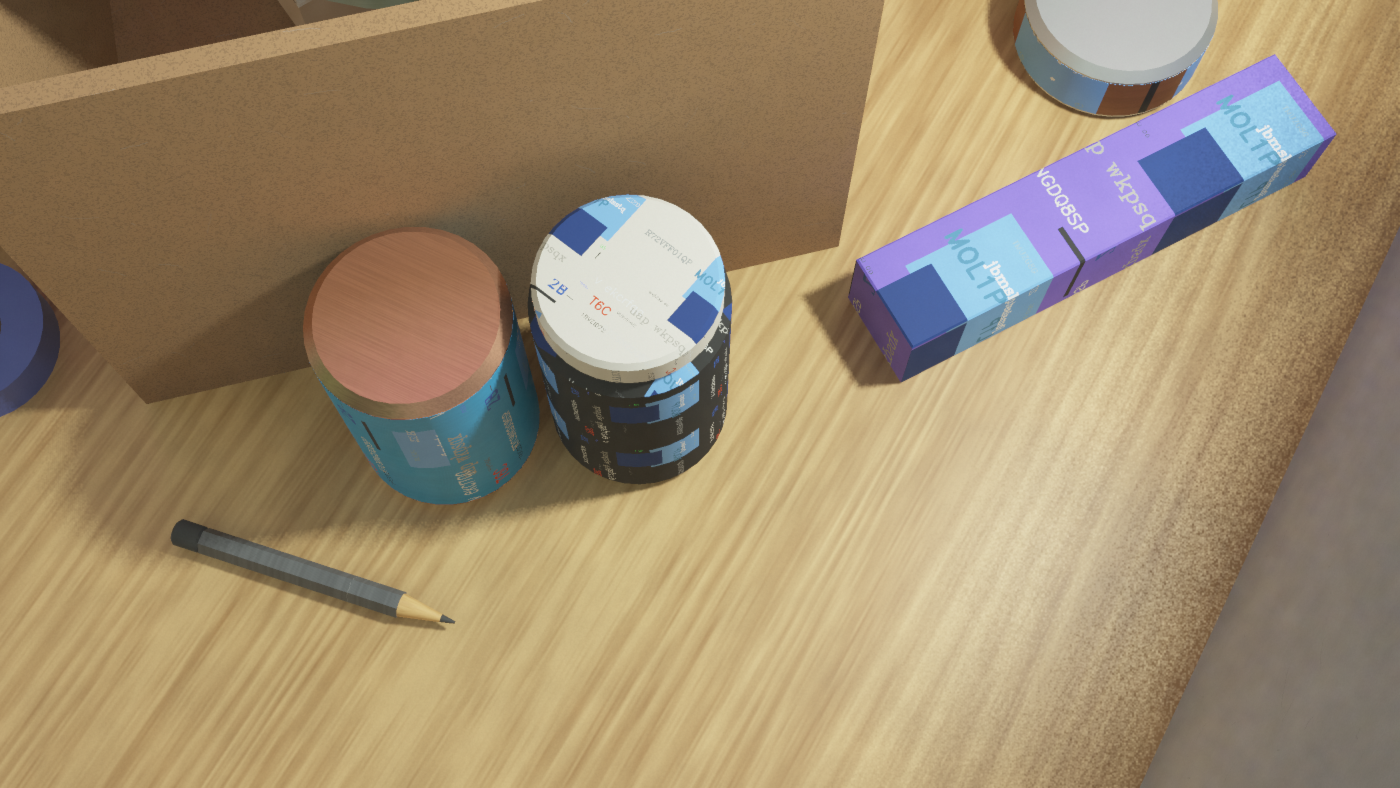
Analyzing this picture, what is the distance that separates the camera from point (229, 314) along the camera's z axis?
0.607 m

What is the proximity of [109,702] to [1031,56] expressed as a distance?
471 millimetres

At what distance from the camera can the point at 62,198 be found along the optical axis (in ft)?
1.661

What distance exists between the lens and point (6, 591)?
63.3 centimetres

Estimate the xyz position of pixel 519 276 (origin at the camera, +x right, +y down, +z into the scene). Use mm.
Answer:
(-73, -47, 638)

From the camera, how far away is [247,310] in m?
0.607

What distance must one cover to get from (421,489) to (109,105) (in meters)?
0.209

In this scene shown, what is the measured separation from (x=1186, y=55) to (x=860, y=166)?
14.7cm

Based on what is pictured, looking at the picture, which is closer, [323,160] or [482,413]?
[323,160]

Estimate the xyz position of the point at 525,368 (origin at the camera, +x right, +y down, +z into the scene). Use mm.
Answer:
(-66, -10, 601)

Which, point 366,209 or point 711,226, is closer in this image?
point 366,209

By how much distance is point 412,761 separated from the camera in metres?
0.610

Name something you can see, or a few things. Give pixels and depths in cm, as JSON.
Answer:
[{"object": "can", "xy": [425, 363], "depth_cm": 55.0}, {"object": "box", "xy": [1087, 216], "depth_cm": 65.1}]

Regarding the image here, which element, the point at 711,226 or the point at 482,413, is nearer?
the point at 482,413

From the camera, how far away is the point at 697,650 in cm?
62.5

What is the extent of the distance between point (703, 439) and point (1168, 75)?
259 mm

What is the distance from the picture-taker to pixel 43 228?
0.520 m

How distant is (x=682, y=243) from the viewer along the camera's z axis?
1.806 ft
